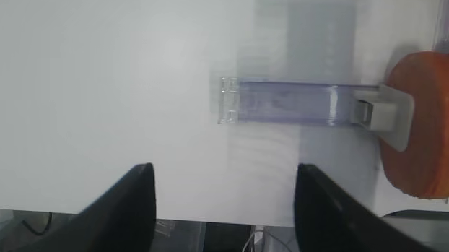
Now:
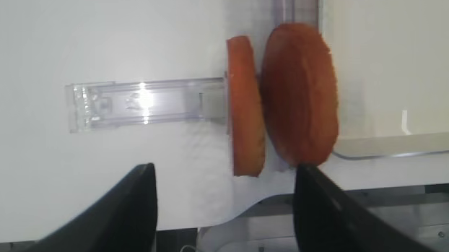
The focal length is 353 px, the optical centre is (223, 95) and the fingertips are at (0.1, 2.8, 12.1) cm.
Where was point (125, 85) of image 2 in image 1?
[277, 84]
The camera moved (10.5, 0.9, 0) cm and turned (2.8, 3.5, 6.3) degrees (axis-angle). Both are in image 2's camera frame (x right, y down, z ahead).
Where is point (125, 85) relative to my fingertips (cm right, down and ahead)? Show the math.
In image 1: (277, 84)
Lens distortion: small
Without the rotation = (277, 84) rotated by (-2.8, -3.5, -6.3) degrees = (255, 97)
Disparity in x = 255 − 125 = 130 px
Pixels from centre = 255 − 223 = 32 px
Depth = (focal length × move right − pixels from centre × move ahead) / disparity = (353 × 10.5 − 32 × 0) / 130 = (3706.5 − 0) / 130 = 3706.5 / 130 = 28.5 cm
Right of the camera = (x − centre x) × depth / focal length = (125 − 223) × 28.5 / 353 = -7.9 cm
Down from the camera = (y − centre y) × depth / focal length = (85 − 95) × 28.5 / 353 = -0.8 cm
From the fingertips = (right, down, depth) − fingertips = (-7.9, -0.8, 28.5) − (0.1, 2.8, 12.1) = (-8.0, -3.6, 16.4) cm
If I closed now, would that point be between the fingertips? no
